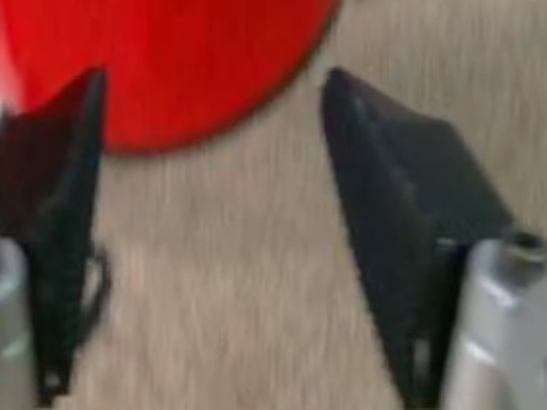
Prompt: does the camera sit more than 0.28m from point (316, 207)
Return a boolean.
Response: True

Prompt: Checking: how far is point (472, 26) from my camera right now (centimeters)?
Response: About 36.9cm.

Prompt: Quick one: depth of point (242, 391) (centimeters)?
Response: About 34.8cm.

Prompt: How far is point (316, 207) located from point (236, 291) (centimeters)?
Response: About 5.8cm.

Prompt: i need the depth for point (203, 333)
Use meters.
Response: About 0.367m.

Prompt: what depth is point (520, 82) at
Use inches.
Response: About 13.6in.

